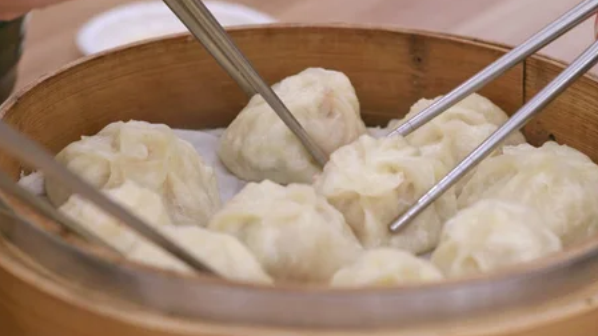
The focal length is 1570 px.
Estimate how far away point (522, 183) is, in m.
0.524
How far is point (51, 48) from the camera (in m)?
0.744
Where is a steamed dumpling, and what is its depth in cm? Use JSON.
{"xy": [144, 168], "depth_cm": 54.2}
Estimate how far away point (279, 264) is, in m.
0.485
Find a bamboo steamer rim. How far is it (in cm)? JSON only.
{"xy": [299, 334], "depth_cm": 41.9}
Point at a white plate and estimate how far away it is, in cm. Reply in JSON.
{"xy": [154, 24], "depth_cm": 75.2}
